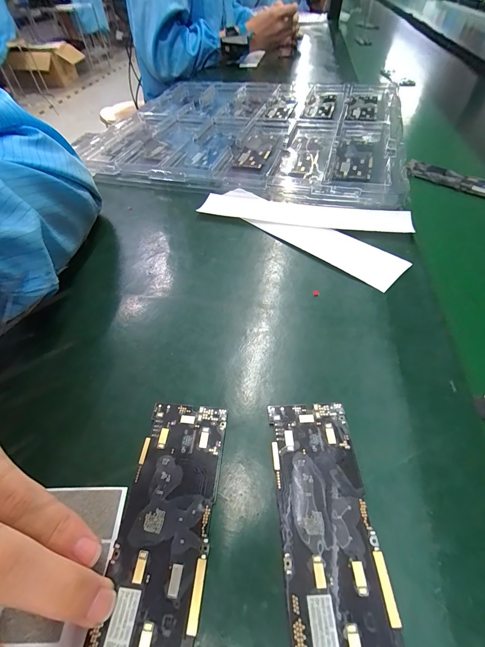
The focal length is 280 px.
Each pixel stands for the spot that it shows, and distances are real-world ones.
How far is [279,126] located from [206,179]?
0.641 ft

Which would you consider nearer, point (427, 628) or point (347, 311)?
point (427, 628)

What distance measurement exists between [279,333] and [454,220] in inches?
9.96

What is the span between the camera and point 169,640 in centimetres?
11.4

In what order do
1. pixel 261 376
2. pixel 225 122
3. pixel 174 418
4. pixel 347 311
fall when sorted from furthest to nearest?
pixel 225 122 > pixel 347 311 > pixel 261 376 > pixel 174 418

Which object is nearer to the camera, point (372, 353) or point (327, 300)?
point (372, 353)

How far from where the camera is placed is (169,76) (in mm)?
761

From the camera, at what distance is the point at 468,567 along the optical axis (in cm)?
12.4

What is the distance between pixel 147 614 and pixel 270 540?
0.059 m

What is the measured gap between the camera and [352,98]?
0.491 meters

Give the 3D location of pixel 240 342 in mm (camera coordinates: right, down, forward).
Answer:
(-1, 14, 205)

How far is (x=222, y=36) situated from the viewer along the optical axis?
748 millimetres

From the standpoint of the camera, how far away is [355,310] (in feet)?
0.719

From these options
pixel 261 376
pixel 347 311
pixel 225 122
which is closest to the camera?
pixel 261 376

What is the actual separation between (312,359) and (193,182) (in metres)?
0.274

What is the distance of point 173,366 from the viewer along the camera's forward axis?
195mm

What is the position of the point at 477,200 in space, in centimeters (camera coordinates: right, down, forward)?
(26.7, -13.9, 31.8)

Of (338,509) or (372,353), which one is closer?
(338,509)

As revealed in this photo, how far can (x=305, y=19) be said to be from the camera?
919 millimetres

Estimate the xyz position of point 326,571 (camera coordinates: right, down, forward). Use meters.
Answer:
(0.037, 0.111, 0.125)

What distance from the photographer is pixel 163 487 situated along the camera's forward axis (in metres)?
0.148

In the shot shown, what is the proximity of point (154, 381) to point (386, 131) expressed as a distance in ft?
1.500
